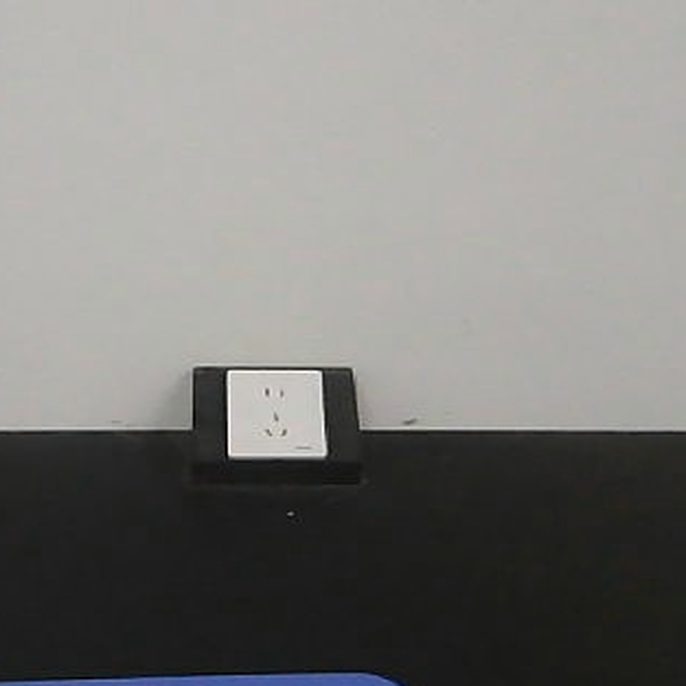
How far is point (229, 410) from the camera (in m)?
0.941
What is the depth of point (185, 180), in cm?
91.2
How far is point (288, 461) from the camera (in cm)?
92.1
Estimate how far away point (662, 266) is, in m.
0.951
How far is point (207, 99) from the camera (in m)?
0.881
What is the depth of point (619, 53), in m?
0.875
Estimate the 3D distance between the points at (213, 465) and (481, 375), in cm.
26.4
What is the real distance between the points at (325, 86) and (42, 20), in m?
0.232
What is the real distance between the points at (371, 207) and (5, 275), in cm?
32.3
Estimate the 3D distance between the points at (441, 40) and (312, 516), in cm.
40.0
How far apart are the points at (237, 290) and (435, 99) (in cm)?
23.4
